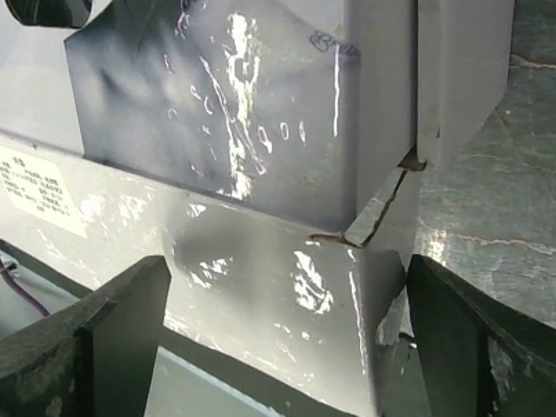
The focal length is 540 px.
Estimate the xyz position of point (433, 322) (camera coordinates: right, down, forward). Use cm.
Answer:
(3.5, 2.5, 12.0)

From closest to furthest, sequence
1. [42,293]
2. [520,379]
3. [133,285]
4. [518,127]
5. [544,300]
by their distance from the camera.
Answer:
1. [520,379]
2. [133,285]
3. [518,127]
4. [544,300]
5. [42,293]

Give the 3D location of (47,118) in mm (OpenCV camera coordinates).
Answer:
(-70, -27, 164)

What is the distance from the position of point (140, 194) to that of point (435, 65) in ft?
0.28

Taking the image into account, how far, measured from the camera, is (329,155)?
104mm

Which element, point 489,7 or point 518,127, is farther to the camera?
point 518,127

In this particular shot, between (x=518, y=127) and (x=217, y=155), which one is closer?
(x=217, y=155)

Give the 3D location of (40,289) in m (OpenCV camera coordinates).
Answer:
(-0.229, 0.078, 0.529)

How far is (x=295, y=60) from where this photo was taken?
100 mm

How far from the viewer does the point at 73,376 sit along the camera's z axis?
0.283ft

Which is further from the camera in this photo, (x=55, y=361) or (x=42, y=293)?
(x=42, y=293)

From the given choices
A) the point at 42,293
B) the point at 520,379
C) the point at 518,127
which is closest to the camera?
the point at 520,379

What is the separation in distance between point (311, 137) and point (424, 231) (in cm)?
12.6

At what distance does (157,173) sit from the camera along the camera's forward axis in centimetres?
14.0

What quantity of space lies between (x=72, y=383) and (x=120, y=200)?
0.08 metres

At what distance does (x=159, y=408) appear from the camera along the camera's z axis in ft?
1.63

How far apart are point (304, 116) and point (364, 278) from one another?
37 millimetres

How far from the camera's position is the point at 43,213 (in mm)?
198

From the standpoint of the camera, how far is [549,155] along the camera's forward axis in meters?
0.17

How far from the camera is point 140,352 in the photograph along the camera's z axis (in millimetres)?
122

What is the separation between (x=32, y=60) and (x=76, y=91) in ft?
0.07

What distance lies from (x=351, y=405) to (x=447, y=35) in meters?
0.09

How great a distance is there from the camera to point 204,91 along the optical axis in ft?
0.39
